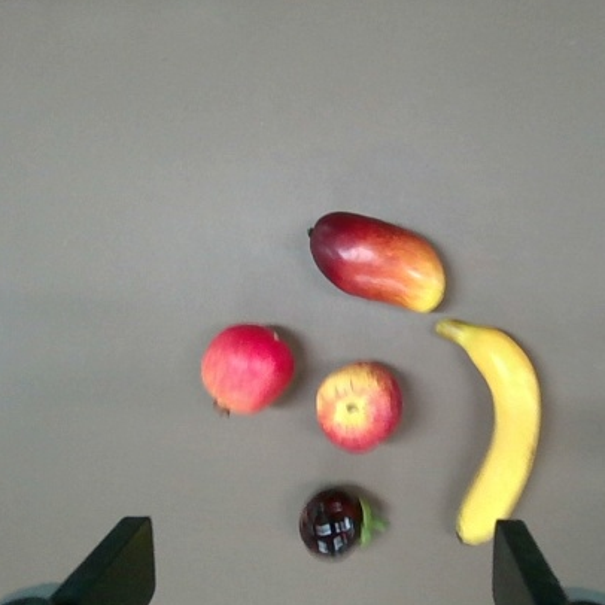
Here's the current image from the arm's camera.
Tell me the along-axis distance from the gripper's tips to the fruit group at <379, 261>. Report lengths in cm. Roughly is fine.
The fruit group at <379, 261>: 31 cm.
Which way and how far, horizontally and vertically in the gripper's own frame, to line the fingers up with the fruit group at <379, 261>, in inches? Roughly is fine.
Go 1 in right and 4 in up.
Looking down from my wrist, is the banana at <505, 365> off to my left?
No.
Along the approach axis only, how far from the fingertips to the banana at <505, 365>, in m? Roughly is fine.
Around 0.30 m to go.
